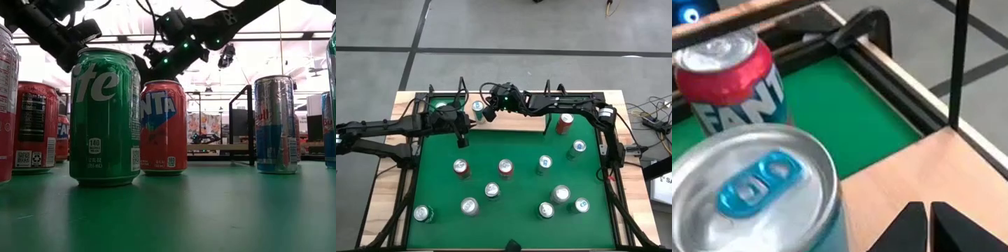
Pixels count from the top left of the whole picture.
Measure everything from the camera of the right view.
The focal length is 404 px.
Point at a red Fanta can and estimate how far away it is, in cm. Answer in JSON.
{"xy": [731, 76], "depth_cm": 25.5}
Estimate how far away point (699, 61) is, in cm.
25.6
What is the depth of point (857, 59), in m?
0.43
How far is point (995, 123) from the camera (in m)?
1.53
